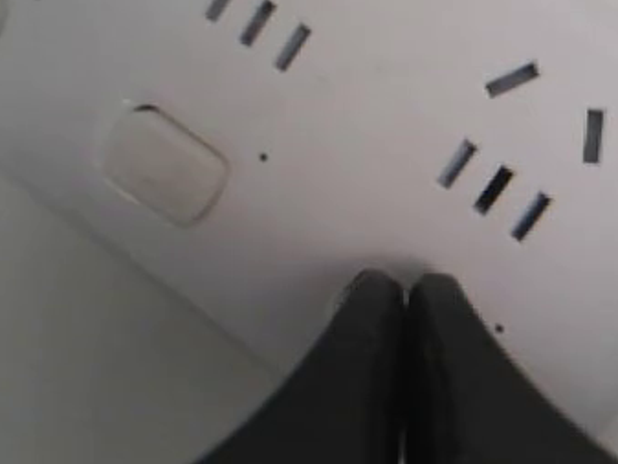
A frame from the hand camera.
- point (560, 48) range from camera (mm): 117
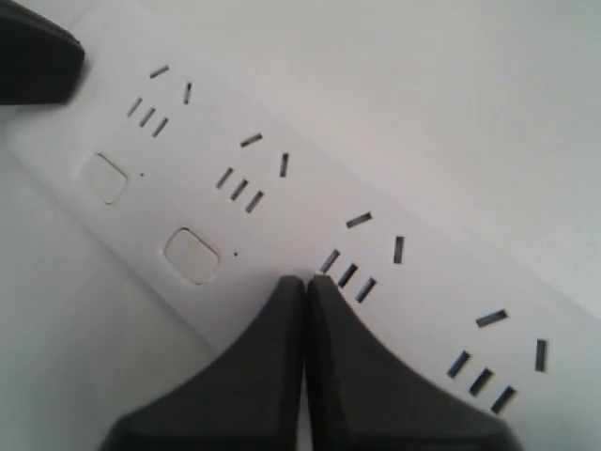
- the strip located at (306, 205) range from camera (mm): 133
